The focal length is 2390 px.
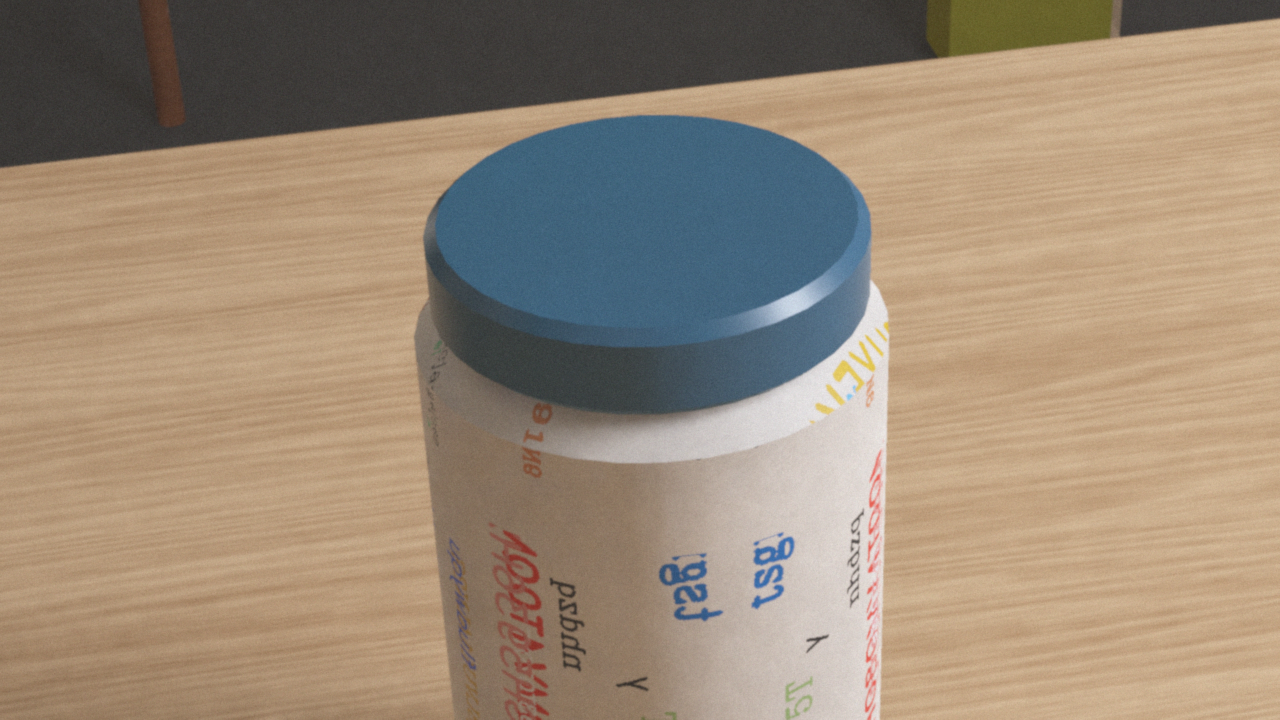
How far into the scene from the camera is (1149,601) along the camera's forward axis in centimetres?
50.4

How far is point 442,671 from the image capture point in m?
0.493

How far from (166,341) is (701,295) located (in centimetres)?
29.0

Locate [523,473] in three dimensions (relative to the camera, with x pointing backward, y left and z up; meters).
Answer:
(-0.351, 0.017, -0.017)

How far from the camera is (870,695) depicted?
0.399 metres

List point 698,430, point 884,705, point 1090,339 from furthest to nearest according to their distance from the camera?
point 1090,339, point 884,705, point 698,430

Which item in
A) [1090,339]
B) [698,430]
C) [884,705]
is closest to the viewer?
[698,430]

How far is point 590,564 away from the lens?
35.5 centimetres

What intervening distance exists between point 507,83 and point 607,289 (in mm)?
2187

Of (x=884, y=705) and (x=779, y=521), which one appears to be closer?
(x=779, y=521)

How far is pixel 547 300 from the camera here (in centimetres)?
34.4

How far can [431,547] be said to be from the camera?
0.528 metres

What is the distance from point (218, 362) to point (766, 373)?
279 mm

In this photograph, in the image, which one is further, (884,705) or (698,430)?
(884,705)

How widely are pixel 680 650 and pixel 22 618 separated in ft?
0.671

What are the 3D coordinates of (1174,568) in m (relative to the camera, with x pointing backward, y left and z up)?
(-0.513, -0.115, -0.045)

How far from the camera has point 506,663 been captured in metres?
0.377

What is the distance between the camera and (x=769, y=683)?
372 mm

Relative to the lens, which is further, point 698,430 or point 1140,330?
point 1140,330

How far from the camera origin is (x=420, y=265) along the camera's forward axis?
630 millimetres

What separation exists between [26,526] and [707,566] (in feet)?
0.781

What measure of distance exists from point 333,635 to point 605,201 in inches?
6.73

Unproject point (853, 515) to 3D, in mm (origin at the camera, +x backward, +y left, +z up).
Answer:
(-369, -33, -24)
